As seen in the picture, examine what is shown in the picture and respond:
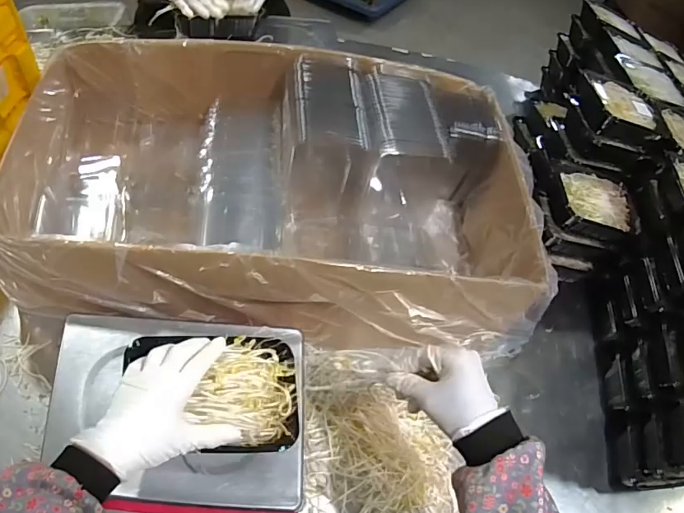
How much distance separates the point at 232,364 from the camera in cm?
49.4

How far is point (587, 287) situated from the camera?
2.956ft

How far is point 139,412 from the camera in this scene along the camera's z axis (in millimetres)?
413

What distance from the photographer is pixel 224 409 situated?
1.523ft

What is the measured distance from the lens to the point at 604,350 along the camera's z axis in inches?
32.59

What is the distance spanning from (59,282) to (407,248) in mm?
527

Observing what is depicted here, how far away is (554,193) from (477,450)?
51.1cm

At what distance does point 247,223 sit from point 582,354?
635 millimetres

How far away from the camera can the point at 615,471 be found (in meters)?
0.728

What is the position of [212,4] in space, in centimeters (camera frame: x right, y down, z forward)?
(-20.8, -46.3, 81.9)

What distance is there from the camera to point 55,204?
71.3 cm

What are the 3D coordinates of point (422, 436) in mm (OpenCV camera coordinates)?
(117, 238, 656)

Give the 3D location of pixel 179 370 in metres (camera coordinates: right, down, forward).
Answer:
(-0.156, 0.110, 0.462)

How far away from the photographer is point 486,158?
821 millimetres

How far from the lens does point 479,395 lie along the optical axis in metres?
0.433
